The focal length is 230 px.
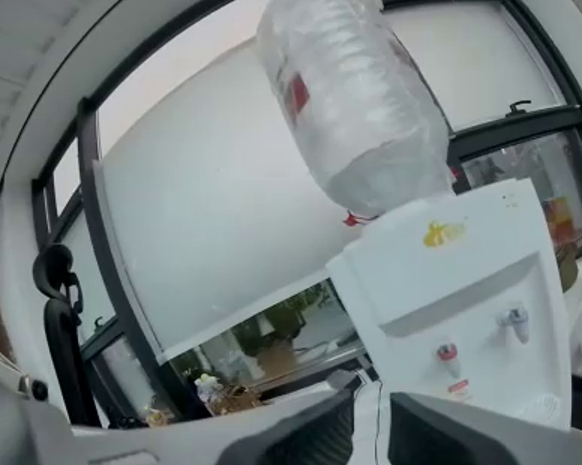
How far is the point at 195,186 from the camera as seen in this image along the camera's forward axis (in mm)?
1145

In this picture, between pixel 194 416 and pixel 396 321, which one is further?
pixel 194 416

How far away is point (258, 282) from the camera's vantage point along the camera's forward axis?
1030mm

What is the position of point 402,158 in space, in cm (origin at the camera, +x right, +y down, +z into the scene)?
(14.6, -10.9, 28.8)

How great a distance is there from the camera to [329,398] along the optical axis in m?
0.09

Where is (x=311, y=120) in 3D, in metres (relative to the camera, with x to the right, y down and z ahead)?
(0.025, -0.179, 0.364)

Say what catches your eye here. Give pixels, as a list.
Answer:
- big clear bottle (354, 90)

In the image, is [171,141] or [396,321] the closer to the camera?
[396,321]

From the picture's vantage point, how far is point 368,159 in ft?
1.02

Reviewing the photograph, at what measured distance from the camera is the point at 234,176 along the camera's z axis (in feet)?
3.55

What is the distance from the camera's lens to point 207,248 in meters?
1.11

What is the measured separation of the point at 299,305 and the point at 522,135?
4.357 ft

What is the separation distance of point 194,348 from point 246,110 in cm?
122.5

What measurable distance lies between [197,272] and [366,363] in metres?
0.88

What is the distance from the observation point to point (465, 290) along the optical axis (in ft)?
0.78

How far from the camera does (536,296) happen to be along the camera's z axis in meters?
0.19

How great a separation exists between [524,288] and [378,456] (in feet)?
2.42
